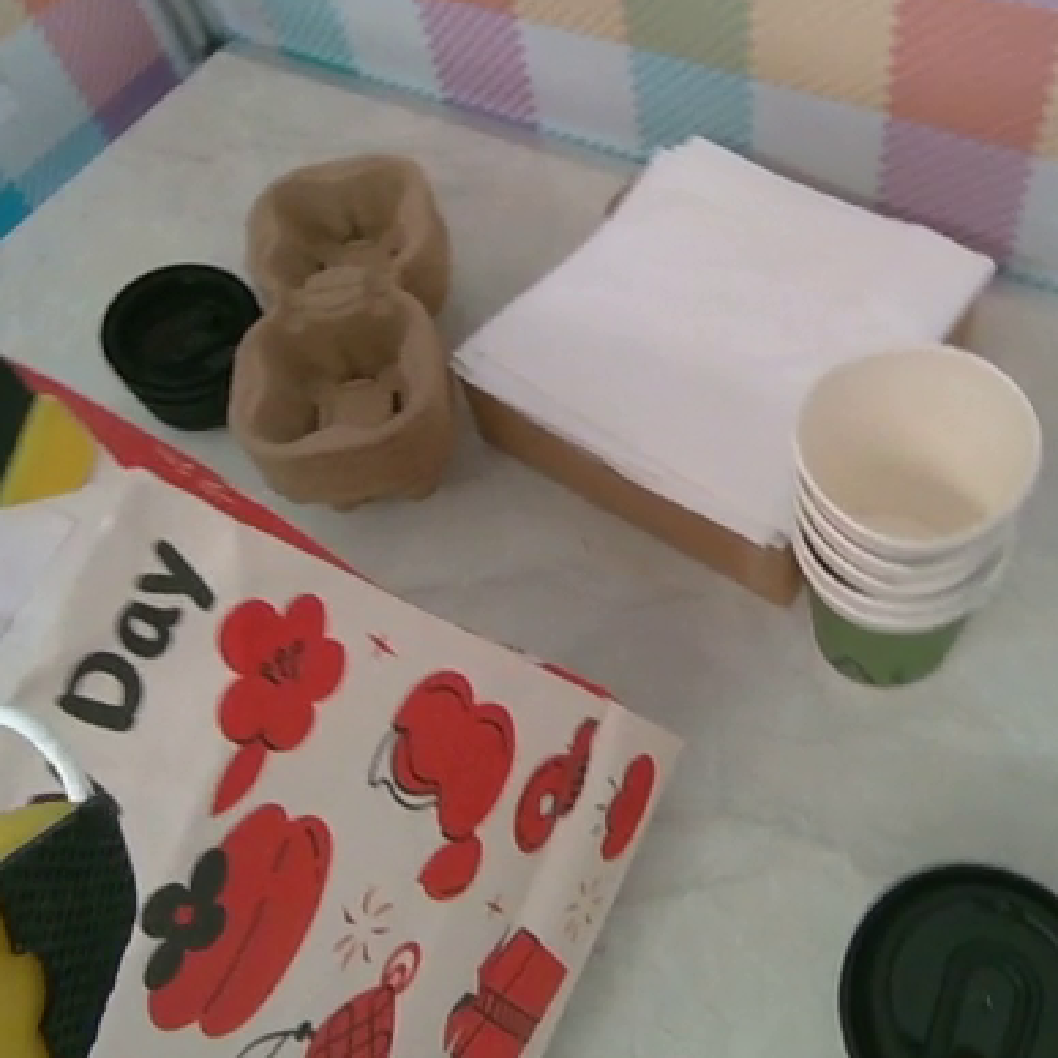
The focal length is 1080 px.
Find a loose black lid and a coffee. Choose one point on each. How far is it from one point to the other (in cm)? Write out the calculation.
Loose black lid: at (181, 334), depth ≈ 63.5 cm
Coffee: at (985, 983), depth ≈ 33.4 cm
Offset in the image plane ≈ 44.8 cm
Depth offset = 63.5 − 33.4 = 30.1 cm
Distance = √(offset in the image plane² + depth offset²) = √(44.8² + 30.1²) = 54.0 cm
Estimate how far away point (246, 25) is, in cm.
88.3
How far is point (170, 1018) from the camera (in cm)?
24.6
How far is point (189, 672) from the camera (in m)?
0.248
